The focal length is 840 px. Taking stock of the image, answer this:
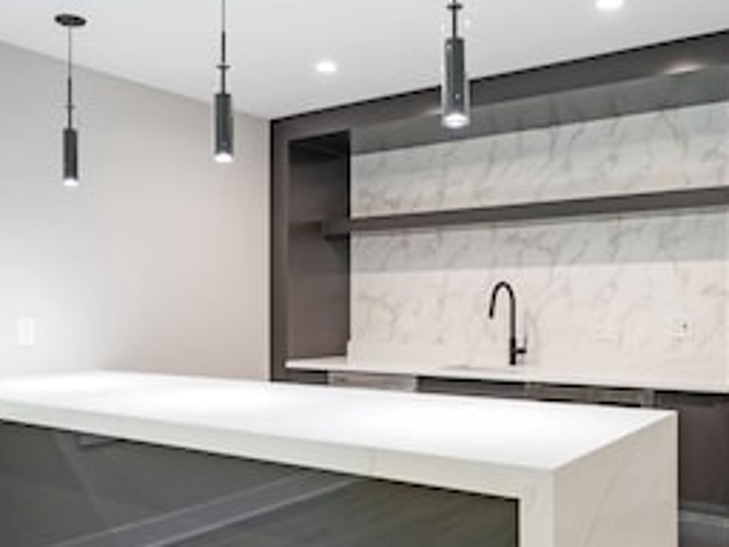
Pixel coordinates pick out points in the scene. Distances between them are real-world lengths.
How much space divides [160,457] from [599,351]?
251cm

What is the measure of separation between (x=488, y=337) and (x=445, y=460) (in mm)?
3066

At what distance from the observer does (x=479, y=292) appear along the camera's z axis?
4.69 m

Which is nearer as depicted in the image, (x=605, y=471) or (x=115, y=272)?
(x=605, y=471)

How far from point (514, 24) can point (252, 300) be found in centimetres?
220

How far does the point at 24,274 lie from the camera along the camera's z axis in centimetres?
361

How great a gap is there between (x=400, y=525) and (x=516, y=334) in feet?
8.92

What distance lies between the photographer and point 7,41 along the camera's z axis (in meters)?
3.59

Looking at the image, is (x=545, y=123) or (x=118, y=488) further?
(x=545, y=123)

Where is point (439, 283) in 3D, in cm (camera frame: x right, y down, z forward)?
(43, 7, 484)

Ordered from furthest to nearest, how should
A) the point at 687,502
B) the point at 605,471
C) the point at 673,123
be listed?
the point at 673,123 → the point at 687,502 → the point at 605,471

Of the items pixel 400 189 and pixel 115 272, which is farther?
pixel 400 189

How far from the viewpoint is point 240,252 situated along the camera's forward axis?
472cm

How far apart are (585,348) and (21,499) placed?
273 centimetres

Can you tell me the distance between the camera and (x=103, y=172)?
13.1 ft

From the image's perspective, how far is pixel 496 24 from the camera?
3334 millimetres

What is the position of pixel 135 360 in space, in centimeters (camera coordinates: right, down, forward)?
(-112, 43, 410)

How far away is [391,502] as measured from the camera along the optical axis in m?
1.91

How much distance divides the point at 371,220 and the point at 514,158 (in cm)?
85

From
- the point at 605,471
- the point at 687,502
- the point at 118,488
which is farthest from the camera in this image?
the point at 687,502

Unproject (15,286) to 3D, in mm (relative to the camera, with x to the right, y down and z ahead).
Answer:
(-1470, 63, 3570)

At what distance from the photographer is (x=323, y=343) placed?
5026mm

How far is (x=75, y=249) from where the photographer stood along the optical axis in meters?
3.83
